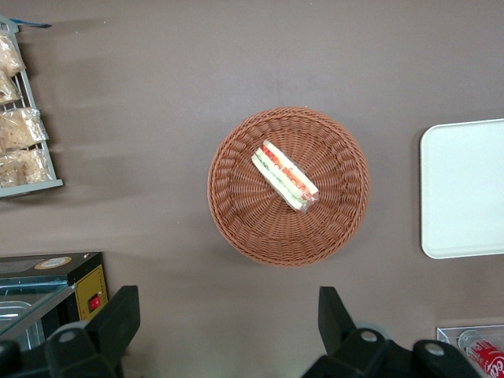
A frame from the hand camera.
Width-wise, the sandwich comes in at 5 cm.
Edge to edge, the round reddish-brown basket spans 29 cm.
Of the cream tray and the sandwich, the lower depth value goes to the sandwich.
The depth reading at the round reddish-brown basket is 59 cm.
